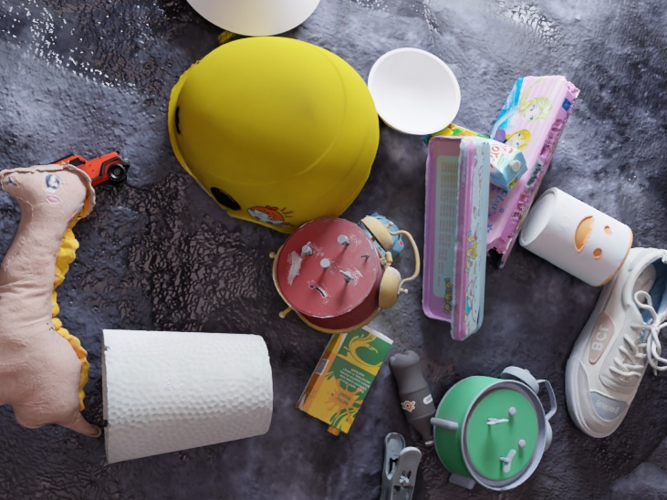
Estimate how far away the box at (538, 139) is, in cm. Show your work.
Edges: (559, 75), (489, 252)
Actual size ~ 22.7 cm
Size in the image = sqrt((559 - 489)**2 + (252 - 75)**2) = 190 px
Focal length ~ 840 px
Depth = focal length * actual size / size in the image = 840 * 22.7 / 190 = 100.4 cm
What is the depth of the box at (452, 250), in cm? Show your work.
Edges: (461, 136), (455, 340)
Actual size ~ 22.1 cm
Size in the image = sqrt((461 - 455)**2 + (340 - 136)**2) = 204 px
Depth = focal length * actual size / size in the image = 840 * 22.1 / 204 = 91.0 cm
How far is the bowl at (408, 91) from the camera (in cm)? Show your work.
Edges: (368, 90), (460, 90)
Actual size ~ 10.8 cm
Size in the image = 460 - 368 = 92 px
Depth = focal length * actual size / size in the image = 840 * 10.8 / 92 = 98.6 cm
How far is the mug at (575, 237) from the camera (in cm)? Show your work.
Edges: (529, 211), (622, 263)
Actual size ~ 12.7 cm
Size in the image = sqrt((622 - 529)**2 + (263 - 211)**2) = 107 px
Depth = focal length * actual size / size in the image = 840 * 12.7 / 107 = 99.7 cm
